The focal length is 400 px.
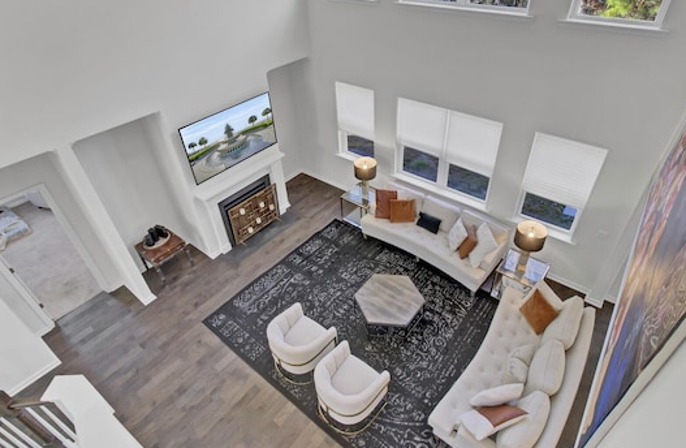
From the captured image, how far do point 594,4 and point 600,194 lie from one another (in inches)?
90.9

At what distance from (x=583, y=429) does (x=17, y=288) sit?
6799mm

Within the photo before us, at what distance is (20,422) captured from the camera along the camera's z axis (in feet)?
13.3

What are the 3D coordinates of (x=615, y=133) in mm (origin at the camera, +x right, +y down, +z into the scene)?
(3248, -1079, 4493)

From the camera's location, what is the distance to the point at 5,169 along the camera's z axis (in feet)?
16.9

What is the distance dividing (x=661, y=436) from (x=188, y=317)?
6.10m

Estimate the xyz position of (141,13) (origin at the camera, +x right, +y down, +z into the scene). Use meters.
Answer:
(-2.44, -2.56, 4.85)

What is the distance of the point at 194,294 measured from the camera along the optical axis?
6.56 m

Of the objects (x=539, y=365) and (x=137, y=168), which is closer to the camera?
(x=539, y=365)

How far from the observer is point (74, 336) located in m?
6.10

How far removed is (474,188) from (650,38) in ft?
10.2

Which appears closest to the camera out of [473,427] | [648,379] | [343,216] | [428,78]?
[648,379]

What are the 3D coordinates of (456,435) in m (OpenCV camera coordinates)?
(1.18, 2.19, 4.16)

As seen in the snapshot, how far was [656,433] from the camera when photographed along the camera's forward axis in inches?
46.8

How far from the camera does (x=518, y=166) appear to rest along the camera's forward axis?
5.54m

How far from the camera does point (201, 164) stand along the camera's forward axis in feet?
20.6

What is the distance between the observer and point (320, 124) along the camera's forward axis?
7877 mm

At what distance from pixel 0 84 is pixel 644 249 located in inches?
238

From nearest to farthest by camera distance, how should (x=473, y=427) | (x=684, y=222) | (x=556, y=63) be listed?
(x=684, y=222), (x=473, y=427), (x=556, y=63)

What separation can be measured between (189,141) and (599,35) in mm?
5466

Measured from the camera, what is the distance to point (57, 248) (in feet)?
25.4

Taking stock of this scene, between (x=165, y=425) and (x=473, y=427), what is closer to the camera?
(x=473, y=427)

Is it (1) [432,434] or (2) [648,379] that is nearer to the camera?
(2) [648,379]
